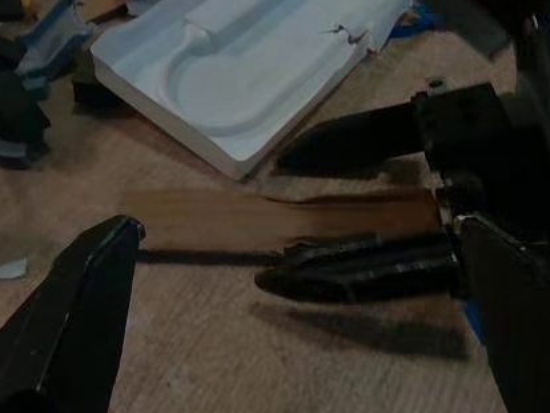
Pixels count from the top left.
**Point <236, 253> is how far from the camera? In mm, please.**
226 mm

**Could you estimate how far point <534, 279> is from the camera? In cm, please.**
8.1 cm

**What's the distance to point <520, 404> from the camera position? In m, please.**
0.085 m

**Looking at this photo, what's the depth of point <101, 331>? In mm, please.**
84 mm

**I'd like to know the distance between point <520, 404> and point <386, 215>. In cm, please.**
14.1 cm

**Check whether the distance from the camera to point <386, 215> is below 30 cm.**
Yes

